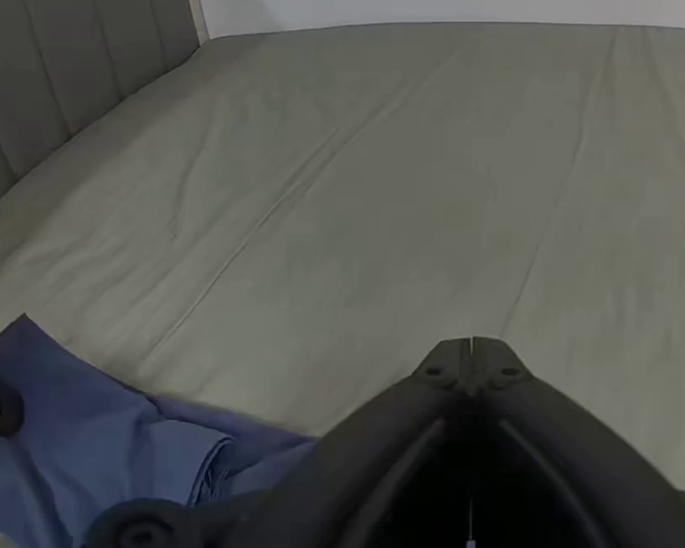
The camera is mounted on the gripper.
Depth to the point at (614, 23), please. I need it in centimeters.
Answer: around 76.7 cm
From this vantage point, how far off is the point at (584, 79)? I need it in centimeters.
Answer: around 60.2 cm
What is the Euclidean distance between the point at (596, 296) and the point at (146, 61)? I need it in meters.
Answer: around 1.011 m
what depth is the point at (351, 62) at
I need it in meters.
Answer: around 0.801 m
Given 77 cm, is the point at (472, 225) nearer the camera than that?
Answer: yep
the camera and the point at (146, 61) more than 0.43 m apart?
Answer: yep
